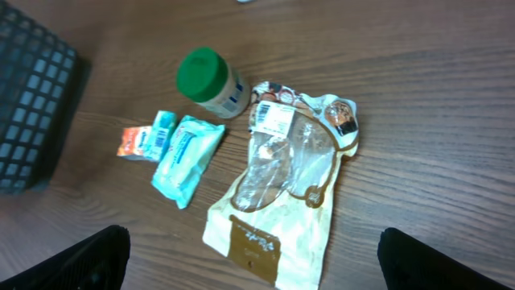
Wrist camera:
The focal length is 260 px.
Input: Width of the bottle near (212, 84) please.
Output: Around 6.0 centimeters.
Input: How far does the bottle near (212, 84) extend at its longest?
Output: Around 9.9 centimeters.
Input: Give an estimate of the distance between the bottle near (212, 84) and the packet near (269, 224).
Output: Around 17.0 centimeters.
